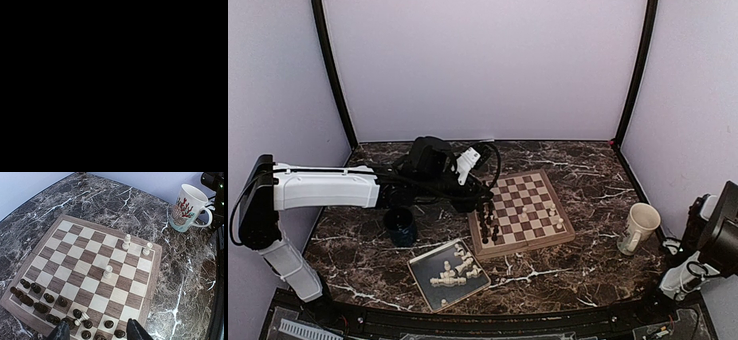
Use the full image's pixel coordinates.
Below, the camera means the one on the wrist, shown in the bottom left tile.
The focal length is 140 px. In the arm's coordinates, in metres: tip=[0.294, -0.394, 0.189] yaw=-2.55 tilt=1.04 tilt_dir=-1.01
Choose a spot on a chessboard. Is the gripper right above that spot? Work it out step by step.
Chessboard: pixel (90, 242)
Where the gripper would land: (93, 335)
Error right in the image ≈ -0.005 m
Error up in the image ≈ 0.200 m
Image right, in the arm's axes = (cos(yaw), sin(yaw)) = (cos(-2.55), sin(-2.55)) = (-0.830, -0.558)
Image up, in the arm's axes = (-sin(yaw), cos(yaw)) = (0.558, -0.830)
Move = error right · image right + error up · image up = -0.005 · (-0.830, -0.558) + 0.200 · (0.558, -0.830) = (0.116, -0.163) m
Goal = tip + move = (0.294, -0.394) + (0.116, -0.163) = (0.410, -0.557) m
Distance to move = √(0.116² + (-0.163)²) = 0.200 m
Lined up (within 0.02 m)? 0.200 ≥ 0.02, so no
